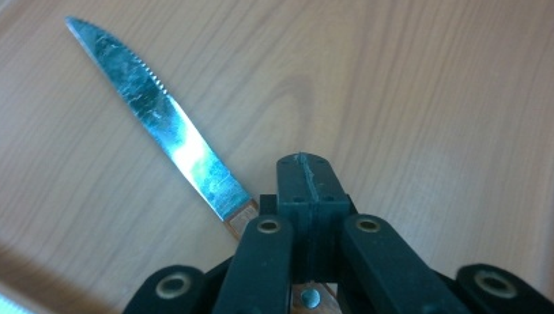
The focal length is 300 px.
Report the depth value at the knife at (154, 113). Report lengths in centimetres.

11.9 centimetres

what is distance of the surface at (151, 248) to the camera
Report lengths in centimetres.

10.8 centimetres

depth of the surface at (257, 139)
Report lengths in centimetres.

12.3 centimetres

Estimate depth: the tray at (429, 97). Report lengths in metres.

0.136 metres

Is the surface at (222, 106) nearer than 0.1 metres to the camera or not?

No

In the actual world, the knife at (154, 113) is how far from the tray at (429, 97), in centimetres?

12.2 centimetres

